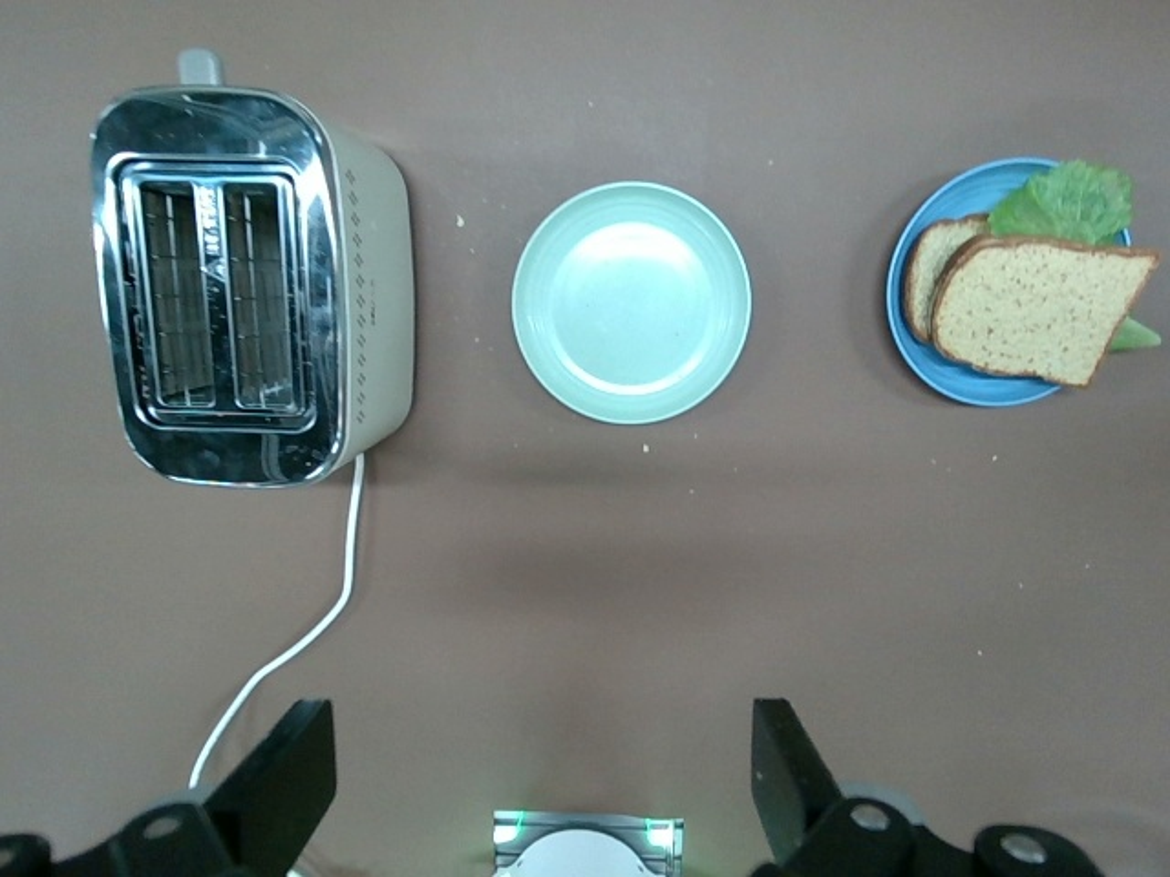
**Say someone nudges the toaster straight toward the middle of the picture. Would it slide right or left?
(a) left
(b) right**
b

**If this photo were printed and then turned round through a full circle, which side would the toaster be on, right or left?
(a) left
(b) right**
a

